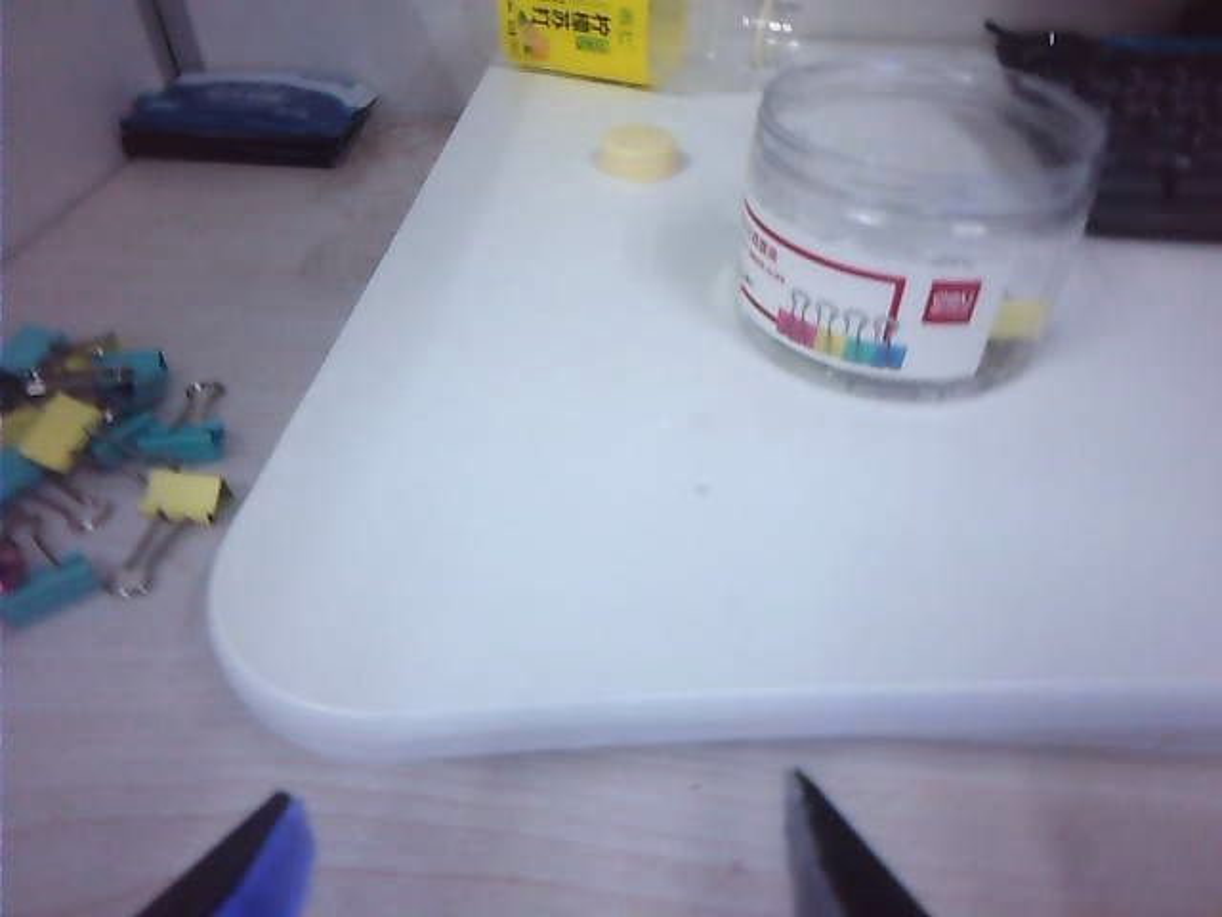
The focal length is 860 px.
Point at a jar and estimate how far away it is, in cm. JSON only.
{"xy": [923, 190], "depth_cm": 22.5}
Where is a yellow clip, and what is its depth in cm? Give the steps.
Pixel: (65, 421)
Opposite edges: (39, 464), (79, 401)
Size in the image = sqrt((79 - 39)^2 + (464 - 401)^2) = 75 px
Actual size ≈ 2.6 cm
Distance from the camera = focal length * actual size / size in the image = 860 * 2.6 / 75 = 29.8 cm
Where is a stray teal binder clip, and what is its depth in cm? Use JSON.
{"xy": [142, 390], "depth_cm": 33.1}
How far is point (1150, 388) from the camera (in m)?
0.266
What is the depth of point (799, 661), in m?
0.191
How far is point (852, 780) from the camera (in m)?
0.229
